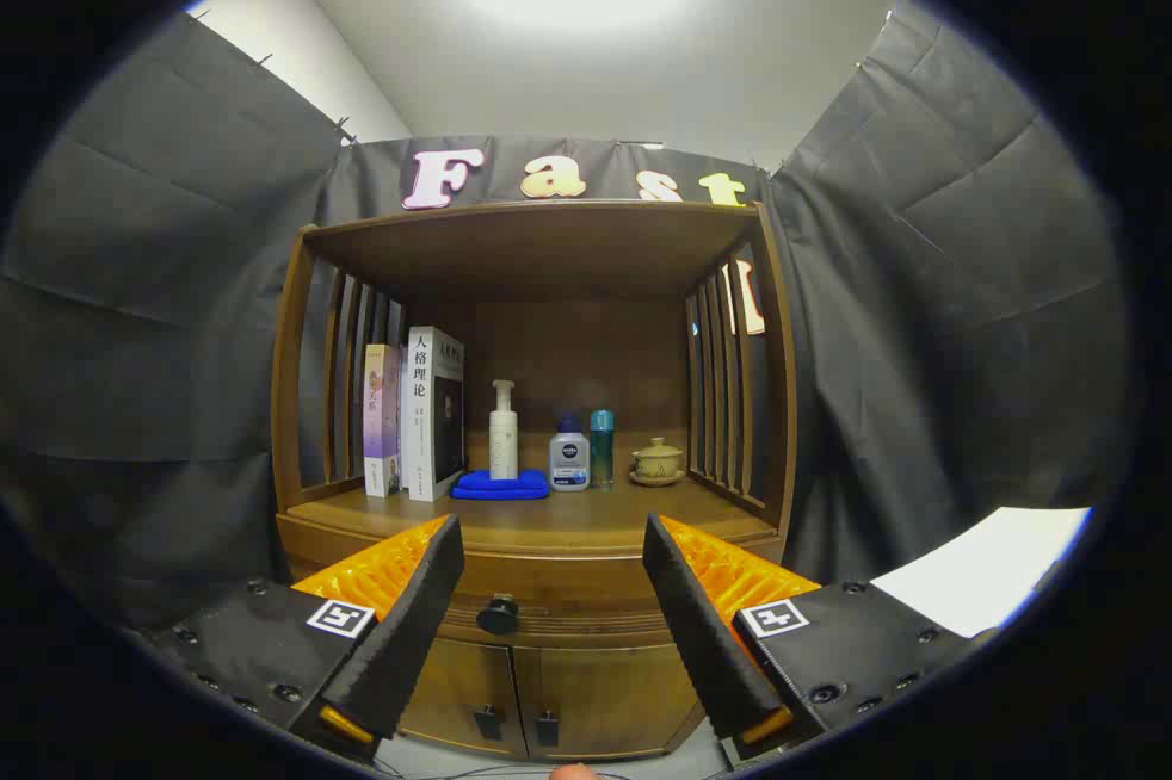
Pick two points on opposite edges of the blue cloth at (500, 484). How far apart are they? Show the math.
Actual size ≈ 12.5 cm
Opposite edges: (456, 484), (547, 484)
Apparent size = 547 − 456 = 91 px
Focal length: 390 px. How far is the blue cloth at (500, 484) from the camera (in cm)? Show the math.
Distance = focal length × actual size ÷ apparent size = 390 × 12.5 ÷ 91 = 53.6 cm
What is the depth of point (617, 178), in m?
1.313
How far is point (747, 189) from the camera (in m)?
1.368
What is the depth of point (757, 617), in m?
0.063
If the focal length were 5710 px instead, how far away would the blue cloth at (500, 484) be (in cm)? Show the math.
Distance = focal length × actual size ÷ apparent size = 5710 × 12.5 ÷ 91 = 784.3 cm
